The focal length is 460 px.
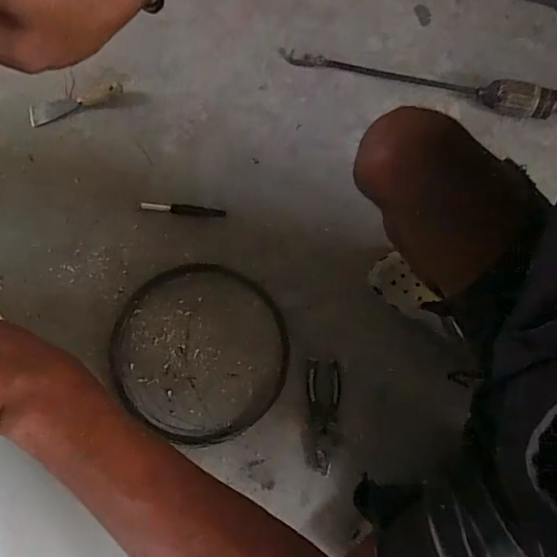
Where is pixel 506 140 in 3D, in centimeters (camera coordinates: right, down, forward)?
(41.4, -25.1, 84.0)

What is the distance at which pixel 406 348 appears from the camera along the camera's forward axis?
0.720 metres

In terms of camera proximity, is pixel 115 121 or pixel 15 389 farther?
pixel 115 121

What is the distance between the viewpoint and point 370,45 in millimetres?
920

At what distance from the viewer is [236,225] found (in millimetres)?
820

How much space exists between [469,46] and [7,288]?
3.076ft

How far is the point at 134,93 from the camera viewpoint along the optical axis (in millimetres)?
909

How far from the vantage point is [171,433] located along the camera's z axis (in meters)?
0.736

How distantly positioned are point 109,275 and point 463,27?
797 mm

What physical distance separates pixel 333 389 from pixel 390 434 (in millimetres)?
107

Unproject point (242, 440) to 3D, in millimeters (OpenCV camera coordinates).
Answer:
(-57, 257, 731)

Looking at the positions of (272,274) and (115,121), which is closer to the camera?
(272,274)

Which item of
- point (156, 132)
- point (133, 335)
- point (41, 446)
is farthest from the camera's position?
point (156, 132)

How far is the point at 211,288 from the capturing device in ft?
2.609

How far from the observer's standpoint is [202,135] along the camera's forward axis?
86.9cm

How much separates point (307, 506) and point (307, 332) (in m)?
0.265

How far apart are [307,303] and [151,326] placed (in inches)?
10.45

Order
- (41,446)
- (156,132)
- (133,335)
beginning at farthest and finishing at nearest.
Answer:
1. (156,132)
2. (133,335)
3. (41,446)

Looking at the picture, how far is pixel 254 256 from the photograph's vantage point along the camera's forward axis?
807 millimetres

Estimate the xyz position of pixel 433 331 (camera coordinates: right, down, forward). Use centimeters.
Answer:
(23.8, 8.1, 71.0)

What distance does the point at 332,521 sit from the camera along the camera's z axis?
2.287 feet

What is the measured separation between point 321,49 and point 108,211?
21.66 inches
